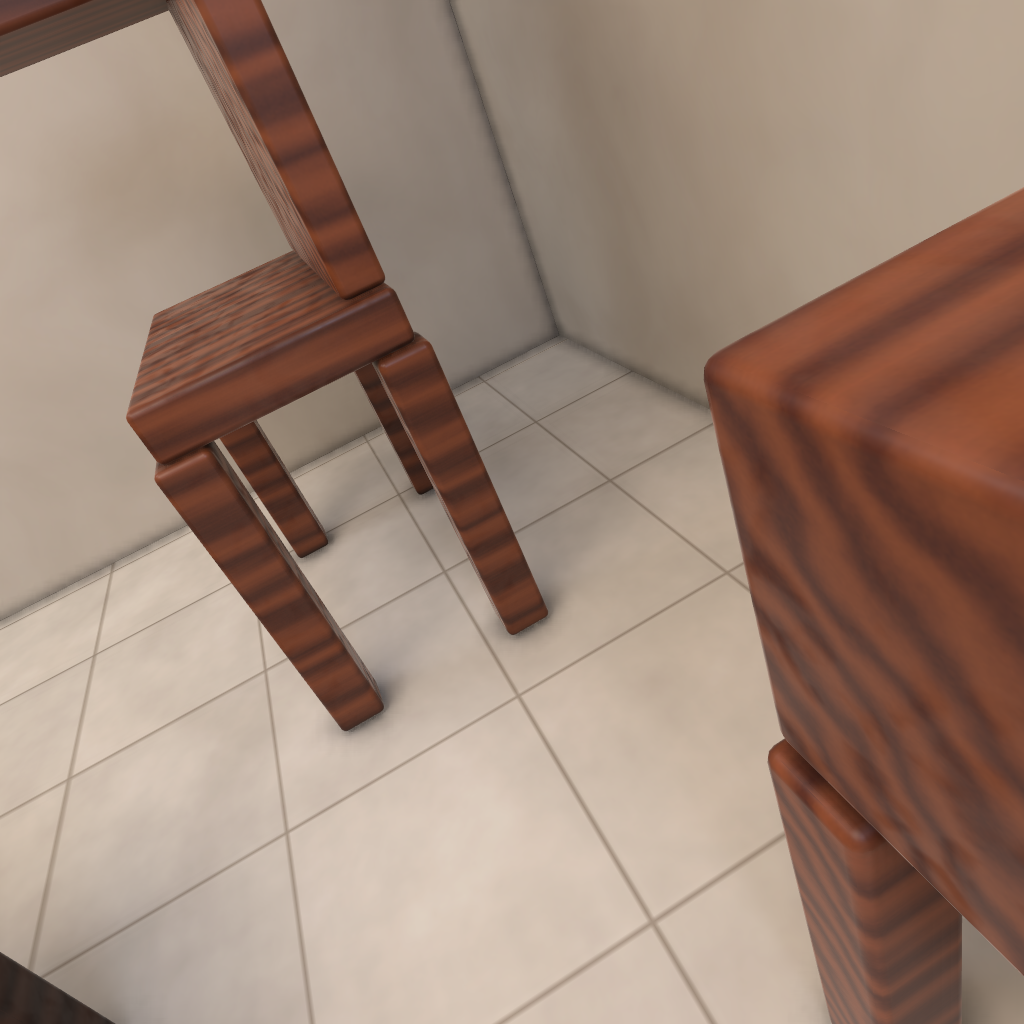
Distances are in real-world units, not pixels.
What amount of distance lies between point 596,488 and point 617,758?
1.631 ft

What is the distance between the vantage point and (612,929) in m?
0.601

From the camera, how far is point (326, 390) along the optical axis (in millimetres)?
1553

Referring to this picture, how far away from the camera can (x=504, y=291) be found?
5.273ft

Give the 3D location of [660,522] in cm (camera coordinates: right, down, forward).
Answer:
(21.0, 1.5, 101.1)

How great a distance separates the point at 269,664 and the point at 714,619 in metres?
0.646

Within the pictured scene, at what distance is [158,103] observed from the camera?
1.239 m

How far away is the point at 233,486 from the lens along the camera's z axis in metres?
0.711

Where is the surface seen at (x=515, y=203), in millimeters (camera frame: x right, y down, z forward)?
(8, -663, 1535)

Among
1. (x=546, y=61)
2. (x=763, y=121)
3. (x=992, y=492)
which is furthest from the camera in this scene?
(x=546, y=61)

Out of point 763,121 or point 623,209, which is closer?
point 763,121

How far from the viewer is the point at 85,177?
4.083ft

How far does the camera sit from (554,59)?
1.098 meters

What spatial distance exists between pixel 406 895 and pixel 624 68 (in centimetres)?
102.3

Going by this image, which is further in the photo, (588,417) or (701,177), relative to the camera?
(588,417)

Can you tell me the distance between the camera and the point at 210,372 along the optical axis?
2.203 feet

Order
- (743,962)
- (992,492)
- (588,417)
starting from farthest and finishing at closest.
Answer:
(588,417)
(743,962)
(992,492)

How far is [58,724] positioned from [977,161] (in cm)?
136.8

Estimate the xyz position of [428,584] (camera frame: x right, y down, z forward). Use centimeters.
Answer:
(-12.7, 11.0, 108.3)

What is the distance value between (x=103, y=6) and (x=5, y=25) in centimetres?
10.7

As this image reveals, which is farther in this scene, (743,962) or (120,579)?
(120,579)

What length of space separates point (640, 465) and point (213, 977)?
33.49 inches

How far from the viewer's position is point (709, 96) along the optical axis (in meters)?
0.826
